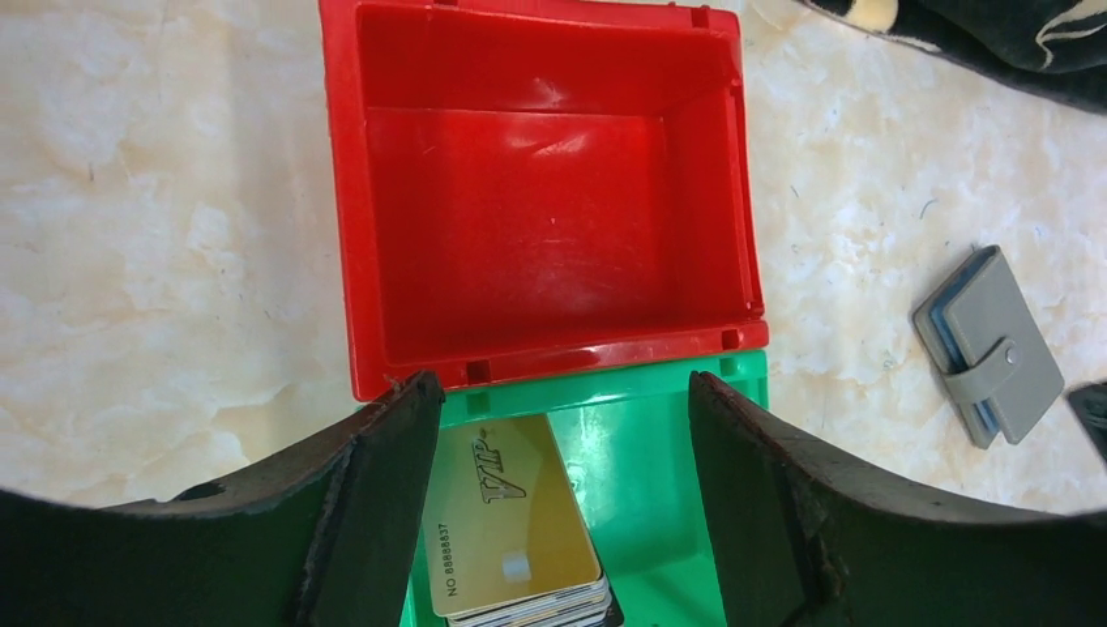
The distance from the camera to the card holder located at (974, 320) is 13.0 inches.
